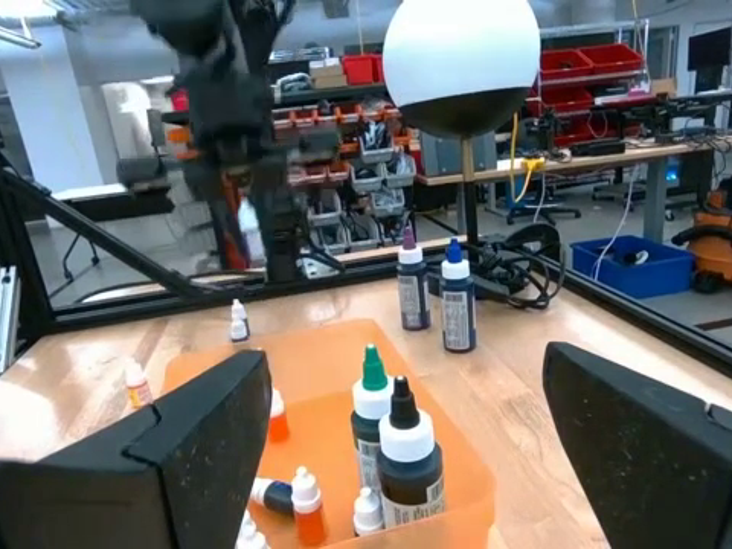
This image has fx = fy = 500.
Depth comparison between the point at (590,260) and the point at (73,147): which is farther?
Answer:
The point at (73,147)
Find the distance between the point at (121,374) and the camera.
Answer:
0.55 meters
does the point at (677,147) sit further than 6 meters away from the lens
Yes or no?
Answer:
No
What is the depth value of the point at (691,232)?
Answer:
2.58 meters
